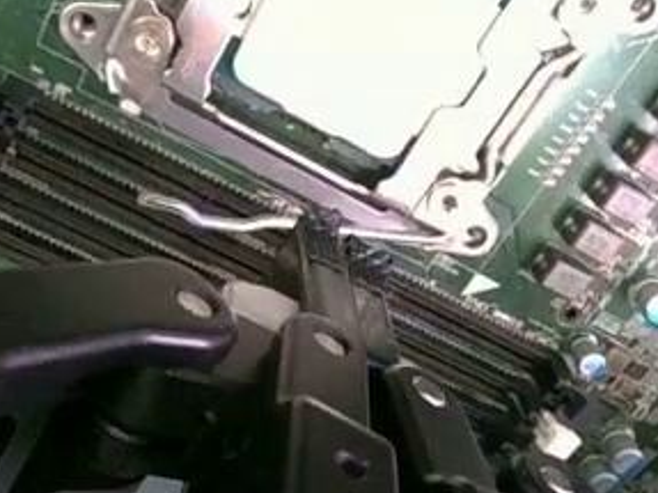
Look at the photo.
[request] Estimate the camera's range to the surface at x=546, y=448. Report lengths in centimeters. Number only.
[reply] 21.1
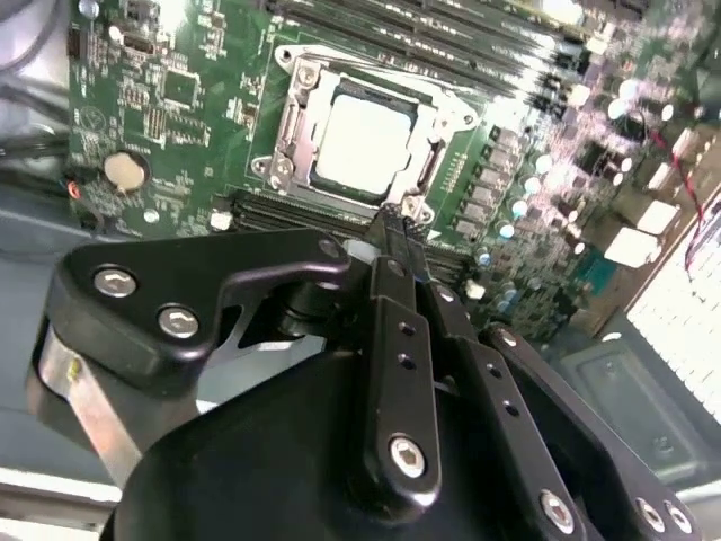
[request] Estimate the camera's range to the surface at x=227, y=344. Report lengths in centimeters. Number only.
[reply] 9.4
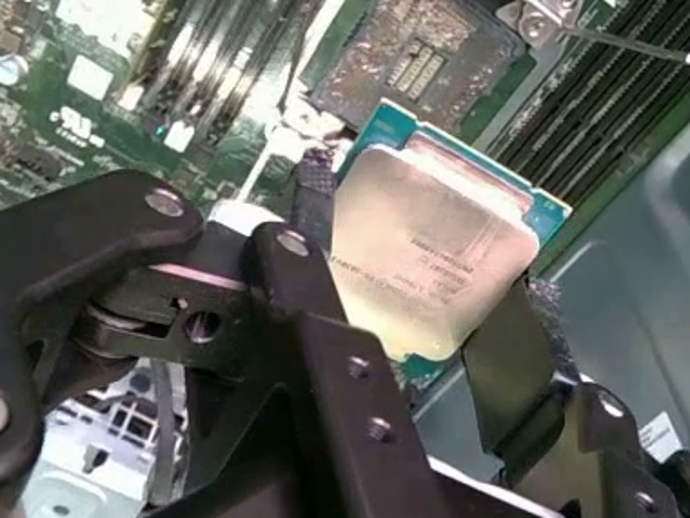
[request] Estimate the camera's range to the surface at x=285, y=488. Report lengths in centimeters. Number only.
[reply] 7.3
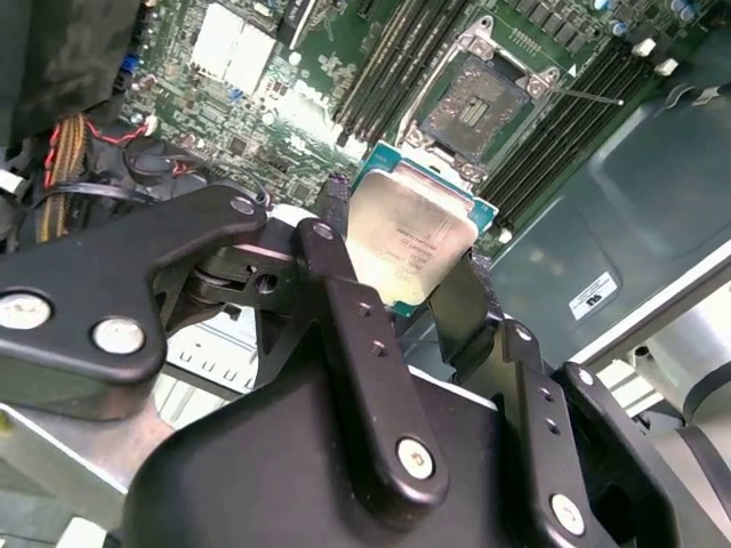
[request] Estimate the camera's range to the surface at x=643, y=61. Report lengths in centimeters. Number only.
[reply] 28.3
